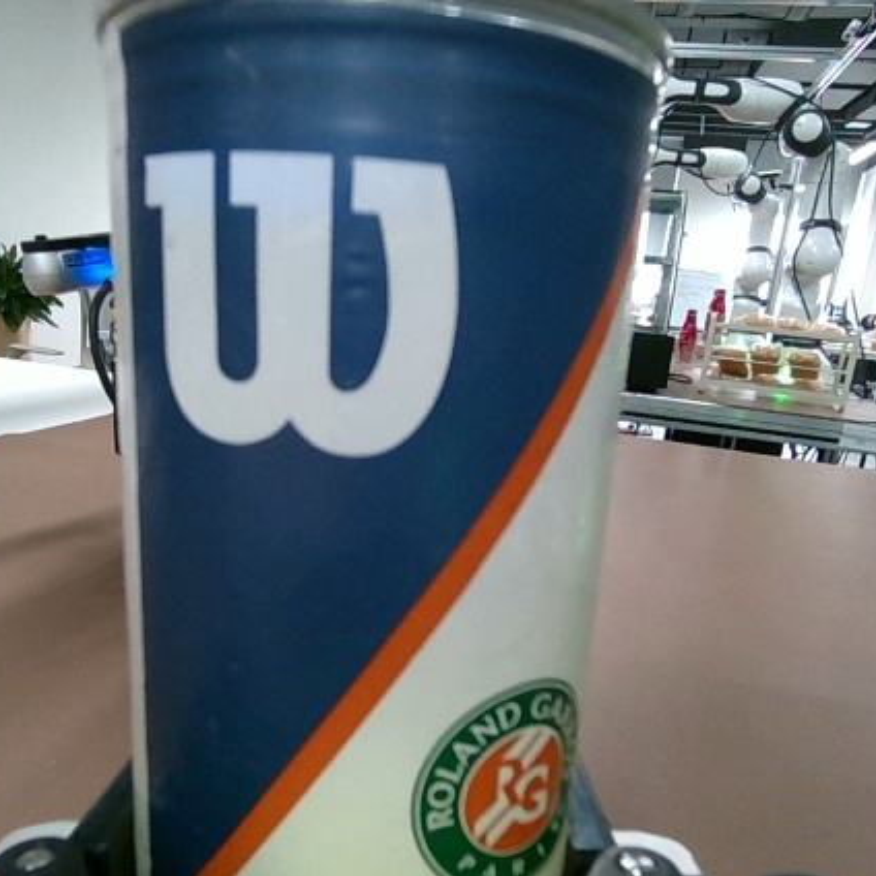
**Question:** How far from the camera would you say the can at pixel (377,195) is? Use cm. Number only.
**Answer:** 7.1

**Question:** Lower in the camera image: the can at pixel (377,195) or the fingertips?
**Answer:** the fingertips

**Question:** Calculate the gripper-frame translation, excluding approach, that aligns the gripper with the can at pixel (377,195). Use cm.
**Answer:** 0.8 right, 9.8 up

